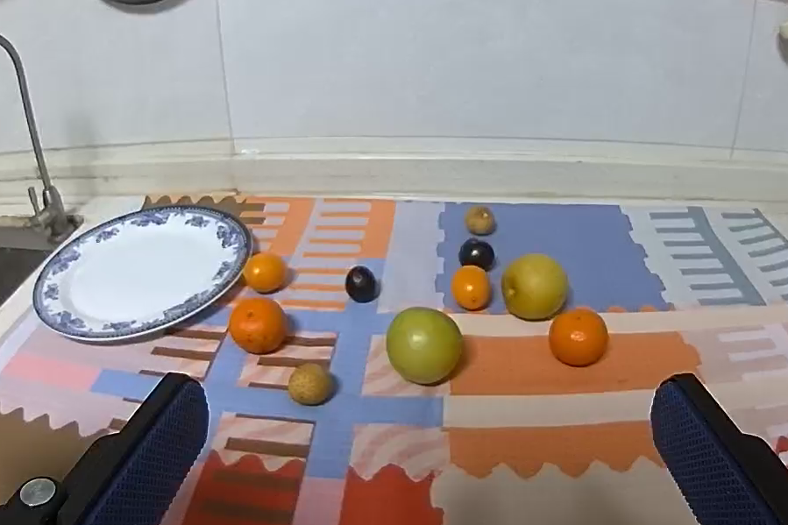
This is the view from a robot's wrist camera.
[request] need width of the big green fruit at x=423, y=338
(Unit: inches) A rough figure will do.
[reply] 2
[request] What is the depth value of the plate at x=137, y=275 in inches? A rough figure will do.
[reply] 17
